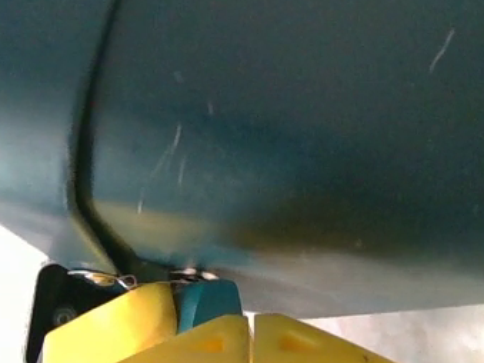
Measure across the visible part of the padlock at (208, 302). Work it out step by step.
Physical size ≈ 1.3 cm
Endpoints: (177, 309), (239, 297)
Size in pixels = √((239 - 177)² + (309 - 297)²) = 63 px
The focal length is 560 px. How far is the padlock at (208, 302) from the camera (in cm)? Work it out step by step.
Distance = focal length · physical size / size in pixels = 560 · 1.3 / 63 = 11.6 cm
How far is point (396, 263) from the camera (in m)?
0.067
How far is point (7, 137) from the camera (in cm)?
6.1
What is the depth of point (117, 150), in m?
0.062
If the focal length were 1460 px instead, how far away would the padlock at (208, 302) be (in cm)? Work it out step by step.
Distance = focal length · physical size / size in pixels = 1460 · 1.3 / 63 = 30.1 cm
